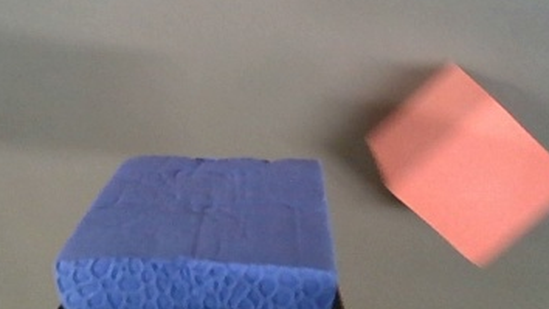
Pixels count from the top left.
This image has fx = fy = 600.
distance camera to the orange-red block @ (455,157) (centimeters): 27
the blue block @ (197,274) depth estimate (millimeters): 123
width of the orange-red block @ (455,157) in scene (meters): 0.08
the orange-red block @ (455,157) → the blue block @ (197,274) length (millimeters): 179
